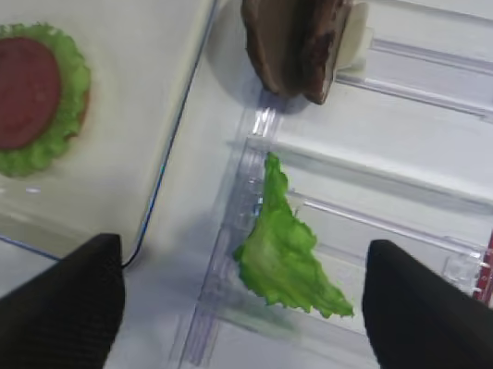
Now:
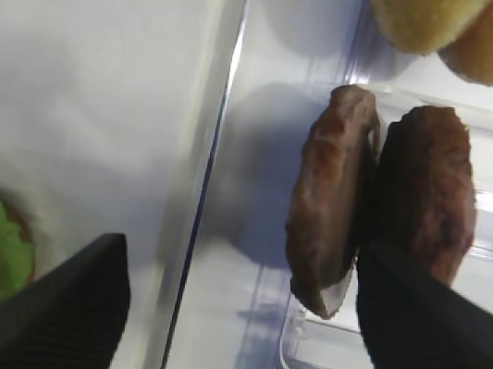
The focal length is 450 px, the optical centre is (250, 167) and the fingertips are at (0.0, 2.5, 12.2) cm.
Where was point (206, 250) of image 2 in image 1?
[205, 87]
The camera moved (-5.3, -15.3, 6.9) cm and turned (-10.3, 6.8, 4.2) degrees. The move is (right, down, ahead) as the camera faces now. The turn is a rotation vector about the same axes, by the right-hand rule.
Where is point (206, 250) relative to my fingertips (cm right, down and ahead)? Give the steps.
Match in image 1: (205, 87)
Lens distortion: small
Corrected for the turn = (205, 87) rotated by (10.3, -6.8, -4.2) degrees = (137, 3)
Shift in y = 3 - 250 = -247 px
Pixels from centre = 3 - 167 = -164 px
Depth = (focal length * move down - pixels from centre * move ahead) / shift = (450 * (-15.3) - (-164) * 6.9) / (-247) = (-6885 - (-1131.6)) / (-247) = -5753.4 / (-247) = 23.3 cm
Right of the camera = (x - centre x) * depth / focal length = (206 - 250) * 23.3 / 450 = -2.3 cm
Down from the camera = (y - centre y) * depth / focal length = (250 - 167) * 23.3 / 450 = 4.3 cm
Offset = (right, down, depth) - fingertips = (-2.3, 4.3, 23.3) - (0.0, 2.5, 12.2) = (-2.3, 1.8, 11.1) cm
If I closed now, would that point be between the fingertips? no
